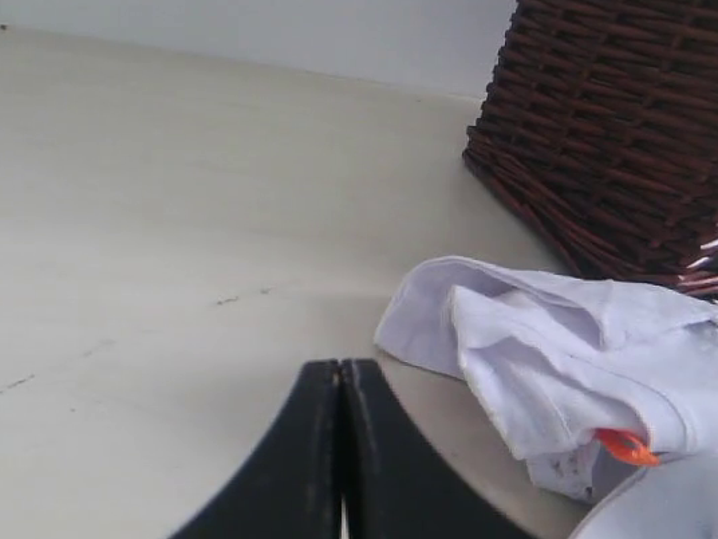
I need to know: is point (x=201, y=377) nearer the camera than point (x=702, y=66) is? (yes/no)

Yes

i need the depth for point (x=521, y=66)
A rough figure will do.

About 486 millimeters

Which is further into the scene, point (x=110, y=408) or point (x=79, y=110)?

Point (x=79, y=110)

